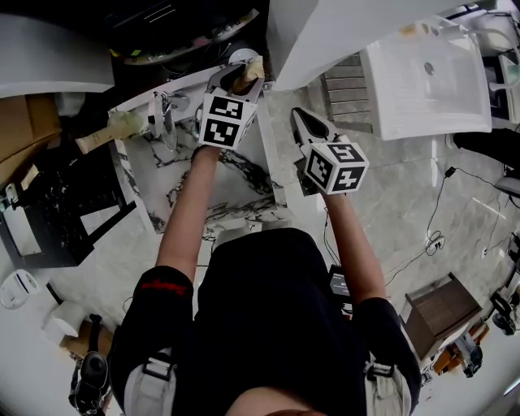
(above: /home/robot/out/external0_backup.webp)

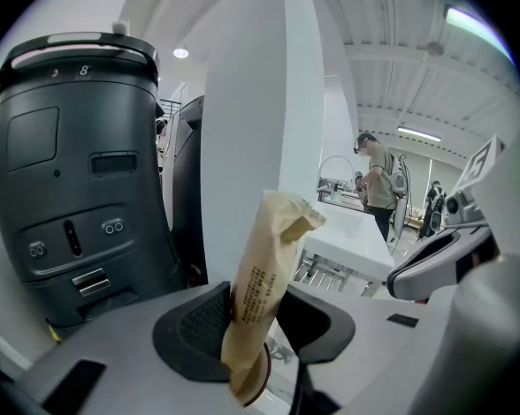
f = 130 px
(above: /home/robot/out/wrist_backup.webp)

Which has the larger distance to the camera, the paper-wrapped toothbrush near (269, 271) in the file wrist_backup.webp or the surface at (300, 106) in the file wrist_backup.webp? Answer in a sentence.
The surface at (300, 106) in the file wrist_backup.webp is farther.
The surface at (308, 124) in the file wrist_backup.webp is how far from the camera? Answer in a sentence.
That's 221mm.
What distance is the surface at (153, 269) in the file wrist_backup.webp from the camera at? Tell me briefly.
About 328mm.
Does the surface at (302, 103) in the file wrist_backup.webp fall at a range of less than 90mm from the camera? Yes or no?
No
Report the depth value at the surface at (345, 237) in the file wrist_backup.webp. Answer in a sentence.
I'd estimate 427mm.
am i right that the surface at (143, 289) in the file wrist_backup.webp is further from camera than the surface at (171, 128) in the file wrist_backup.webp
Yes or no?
No
